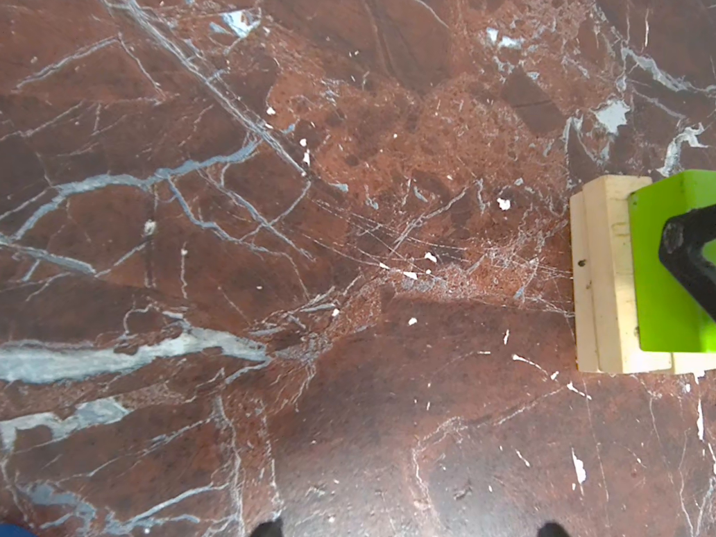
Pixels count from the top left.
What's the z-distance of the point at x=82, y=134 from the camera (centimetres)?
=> About 17.0 centimetres
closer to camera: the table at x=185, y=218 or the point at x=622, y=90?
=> The table at x=185, y=218
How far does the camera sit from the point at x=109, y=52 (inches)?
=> About 6.9 inches
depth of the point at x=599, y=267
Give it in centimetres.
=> About 18.3 centimetres
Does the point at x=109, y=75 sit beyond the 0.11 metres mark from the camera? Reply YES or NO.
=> YES
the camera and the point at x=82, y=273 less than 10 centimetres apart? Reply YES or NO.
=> NO
